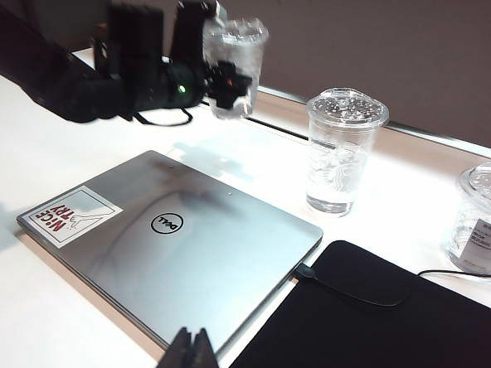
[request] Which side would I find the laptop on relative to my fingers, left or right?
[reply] left
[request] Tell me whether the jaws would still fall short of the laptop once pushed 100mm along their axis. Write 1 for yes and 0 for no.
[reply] 1
